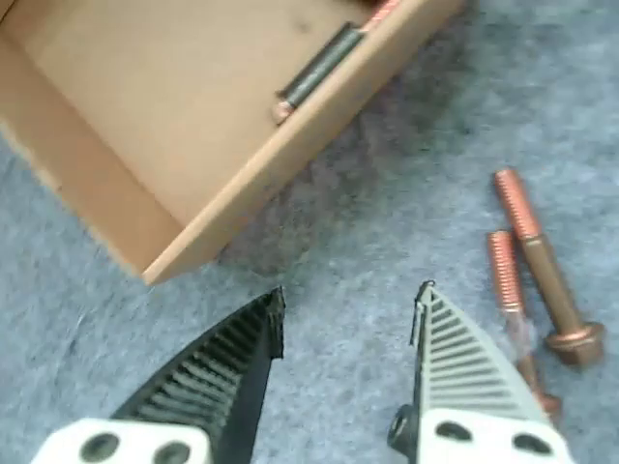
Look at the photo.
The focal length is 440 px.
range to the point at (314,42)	17.7 centimeters
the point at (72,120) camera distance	19.0 centimeters
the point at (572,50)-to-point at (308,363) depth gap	3.3 centimeters
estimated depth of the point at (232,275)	19.6 centimeters
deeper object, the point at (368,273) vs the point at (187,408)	The point at (368,273)
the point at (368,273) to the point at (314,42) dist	9.7 centimeters
